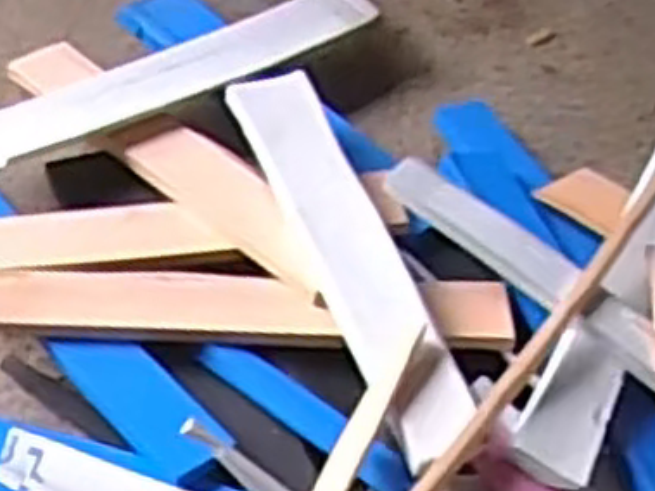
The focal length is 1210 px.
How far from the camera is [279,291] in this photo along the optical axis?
66.9 centimetres

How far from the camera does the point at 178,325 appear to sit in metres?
0.663

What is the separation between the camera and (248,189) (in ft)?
2.391

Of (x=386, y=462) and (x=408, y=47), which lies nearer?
(x=386, y=462)

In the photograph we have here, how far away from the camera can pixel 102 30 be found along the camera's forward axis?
2.769ft

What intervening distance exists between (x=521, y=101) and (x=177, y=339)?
1.096 ft

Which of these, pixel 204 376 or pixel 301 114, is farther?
pixel 301 114

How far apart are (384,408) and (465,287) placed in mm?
126

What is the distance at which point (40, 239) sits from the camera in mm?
693

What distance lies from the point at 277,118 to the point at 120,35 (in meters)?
0.182

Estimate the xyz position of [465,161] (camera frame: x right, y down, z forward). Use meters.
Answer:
(0.084, -0.051, 0.757)

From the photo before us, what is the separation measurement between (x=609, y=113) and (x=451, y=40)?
123 millimetres

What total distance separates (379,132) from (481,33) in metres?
0.133

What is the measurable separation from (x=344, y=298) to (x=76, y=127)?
20.6 cm

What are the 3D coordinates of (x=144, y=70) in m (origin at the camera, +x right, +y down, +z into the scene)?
(-0.118, -0.113, 0.774)

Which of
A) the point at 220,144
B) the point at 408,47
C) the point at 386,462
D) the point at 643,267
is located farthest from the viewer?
the point at 408,47

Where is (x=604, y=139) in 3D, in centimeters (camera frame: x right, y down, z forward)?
(18.5, -7.2, 84.8)

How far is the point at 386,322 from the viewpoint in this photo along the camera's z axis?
0.633 meters

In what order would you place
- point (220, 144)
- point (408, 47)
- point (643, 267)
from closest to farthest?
point (643, 267), point (220, 144), point (408, 47)

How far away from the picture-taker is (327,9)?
85.4cm

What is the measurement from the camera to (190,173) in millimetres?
741

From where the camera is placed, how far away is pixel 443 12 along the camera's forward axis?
0.913m
